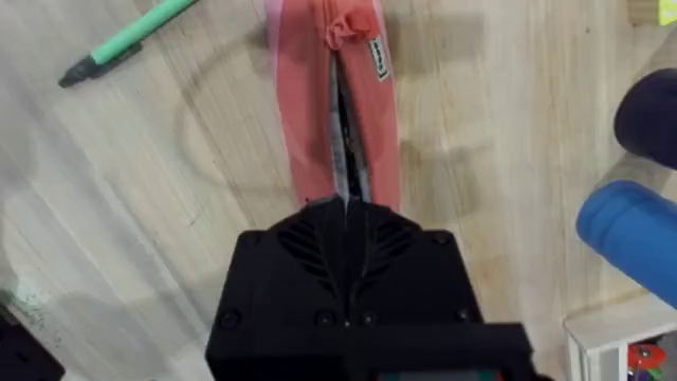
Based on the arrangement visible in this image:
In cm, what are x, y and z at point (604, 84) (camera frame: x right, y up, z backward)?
(21.9, 8.5, -32.5)

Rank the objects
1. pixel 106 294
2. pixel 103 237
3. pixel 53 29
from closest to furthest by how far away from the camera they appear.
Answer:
pixel 53 29 → pixel 103 237 → pixel 106 294

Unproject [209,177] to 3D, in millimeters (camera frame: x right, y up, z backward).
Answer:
(-112, 7, -325)

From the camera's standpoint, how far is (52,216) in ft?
1.070

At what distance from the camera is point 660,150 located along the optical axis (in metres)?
0.305

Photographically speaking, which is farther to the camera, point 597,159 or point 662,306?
point 662,306

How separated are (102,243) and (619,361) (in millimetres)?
531

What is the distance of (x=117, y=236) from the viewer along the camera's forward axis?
340 mm

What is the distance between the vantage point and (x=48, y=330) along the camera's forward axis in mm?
377

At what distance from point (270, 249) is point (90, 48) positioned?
0.742 ft

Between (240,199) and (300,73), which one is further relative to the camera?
(240,199)

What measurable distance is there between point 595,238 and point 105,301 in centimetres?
46.6

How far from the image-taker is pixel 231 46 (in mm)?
283

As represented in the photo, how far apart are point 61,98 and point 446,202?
32.3cm

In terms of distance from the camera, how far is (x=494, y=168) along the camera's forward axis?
13.69 inches

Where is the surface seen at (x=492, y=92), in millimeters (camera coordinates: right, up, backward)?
(122, 76, -318)

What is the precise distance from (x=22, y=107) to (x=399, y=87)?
28.4cm

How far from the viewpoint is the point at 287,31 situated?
0.242m

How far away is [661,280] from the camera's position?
0.983 feet

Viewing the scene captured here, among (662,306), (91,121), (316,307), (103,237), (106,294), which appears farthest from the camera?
(662,306)

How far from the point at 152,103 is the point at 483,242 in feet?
1.050

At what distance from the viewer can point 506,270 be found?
40.0 centimetres

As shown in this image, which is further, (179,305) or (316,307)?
(179,305)
